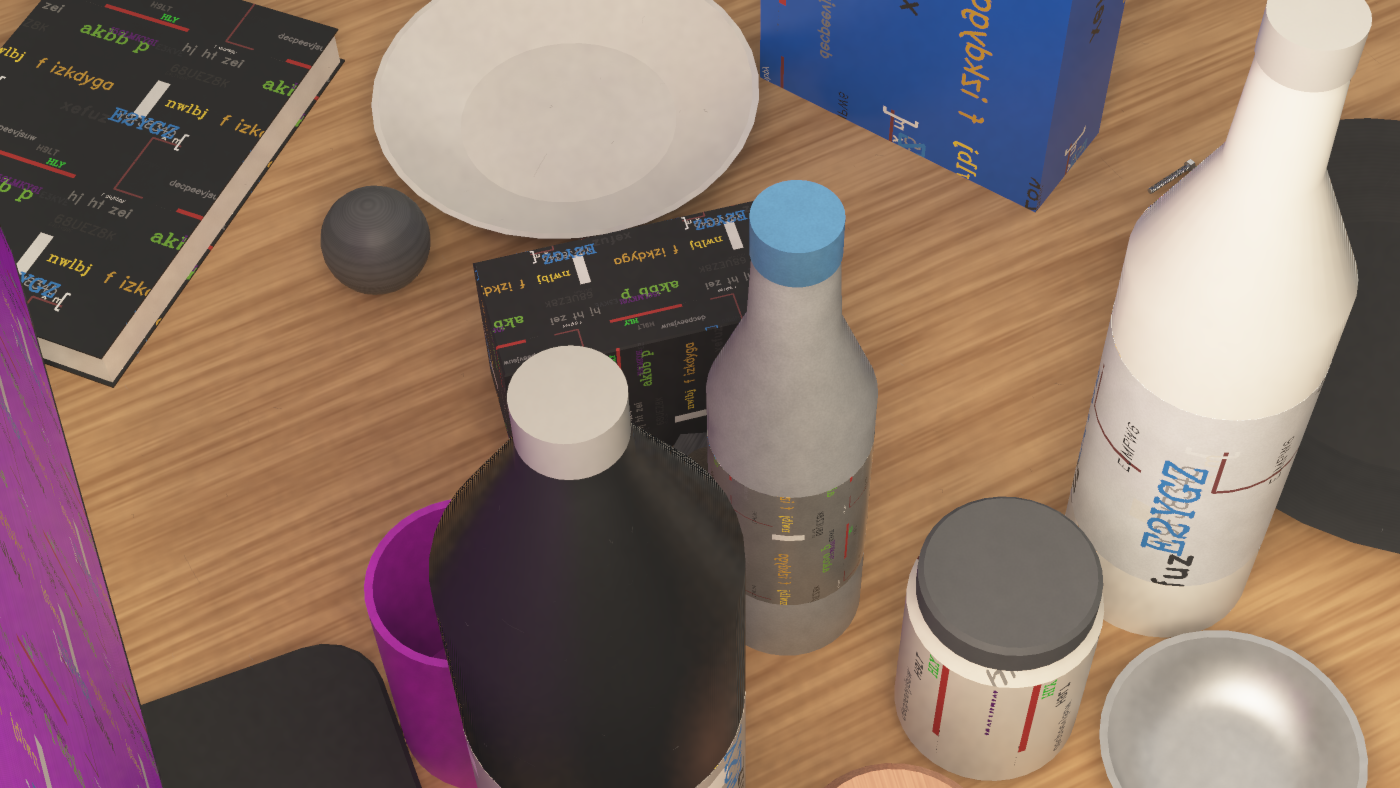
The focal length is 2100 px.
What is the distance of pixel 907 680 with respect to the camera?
0.77m

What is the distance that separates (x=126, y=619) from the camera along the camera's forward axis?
0.84m

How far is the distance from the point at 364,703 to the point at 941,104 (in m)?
0.37

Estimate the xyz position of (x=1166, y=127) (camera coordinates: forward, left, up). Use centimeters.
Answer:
(98.5, -21.9, 12.5)

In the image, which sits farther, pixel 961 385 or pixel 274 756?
pixel 961 385

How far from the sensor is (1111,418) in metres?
0.75

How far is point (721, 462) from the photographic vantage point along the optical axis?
0.74m

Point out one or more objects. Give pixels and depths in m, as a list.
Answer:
- bottle (795,426): 0.705 m

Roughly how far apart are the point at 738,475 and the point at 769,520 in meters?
0.02

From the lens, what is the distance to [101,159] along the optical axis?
955mm

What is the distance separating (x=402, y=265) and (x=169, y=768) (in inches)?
9.42

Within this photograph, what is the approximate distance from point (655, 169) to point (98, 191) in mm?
252

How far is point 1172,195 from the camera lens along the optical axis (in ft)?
2.25

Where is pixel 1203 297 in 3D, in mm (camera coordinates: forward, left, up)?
(672, -161, 31)

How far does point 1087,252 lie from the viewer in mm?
942

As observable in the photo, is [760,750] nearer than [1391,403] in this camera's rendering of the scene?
Yes

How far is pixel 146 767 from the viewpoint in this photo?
650 mm

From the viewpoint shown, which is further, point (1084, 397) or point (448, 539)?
point (1084, 397)
